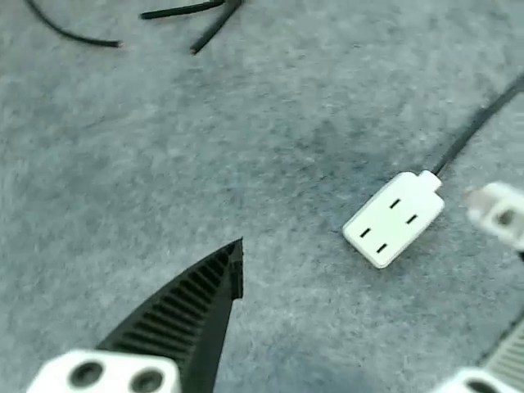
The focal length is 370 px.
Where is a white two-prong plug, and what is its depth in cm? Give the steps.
Location: (403, 209)
Opposite edges: (360, 251), (435, 176)
Apparent size = sqrt((435 - 360)^2 + (251 - 176)^2) = 106 px
True size: about 5.7 cm
Depth = focal length * true size / apparent size = 370 * 5.7 / 106 = 19.9 cm
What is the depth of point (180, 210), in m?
0.236
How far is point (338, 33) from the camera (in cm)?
21.3
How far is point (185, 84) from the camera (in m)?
0.233
